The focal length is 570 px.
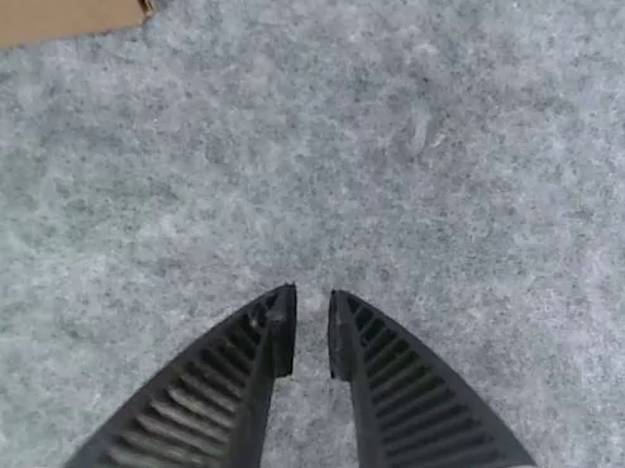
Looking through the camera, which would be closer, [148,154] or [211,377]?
[211,377]

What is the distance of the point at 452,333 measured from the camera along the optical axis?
0.20 m

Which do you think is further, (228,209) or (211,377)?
(228,209)

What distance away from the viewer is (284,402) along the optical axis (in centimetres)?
19.7

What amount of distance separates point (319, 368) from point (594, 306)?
103mm

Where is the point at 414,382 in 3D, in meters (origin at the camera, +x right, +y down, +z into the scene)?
(0.018, 0.027, 0.102)

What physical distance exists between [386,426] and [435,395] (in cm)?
1.1

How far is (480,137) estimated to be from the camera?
20.6cm

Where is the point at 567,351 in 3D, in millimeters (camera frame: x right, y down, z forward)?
(92, 42, 202)

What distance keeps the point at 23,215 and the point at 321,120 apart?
4.10 inches

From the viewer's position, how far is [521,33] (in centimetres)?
20.8

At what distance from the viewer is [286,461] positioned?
7.77 inches

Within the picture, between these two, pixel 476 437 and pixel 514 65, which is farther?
pixel 514 65

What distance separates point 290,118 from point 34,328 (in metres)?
0.11

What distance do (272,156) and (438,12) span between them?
0.268ft

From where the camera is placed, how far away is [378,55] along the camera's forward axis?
0.20 meters

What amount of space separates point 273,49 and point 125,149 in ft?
0.20

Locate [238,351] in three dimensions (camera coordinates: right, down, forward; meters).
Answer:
(-0.014, 0.022, 0.112)

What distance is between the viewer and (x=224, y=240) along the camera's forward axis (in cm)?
19.9

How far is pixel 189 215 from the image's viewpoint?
0.653 ft

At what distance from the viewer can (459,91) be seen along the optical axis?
0.21m
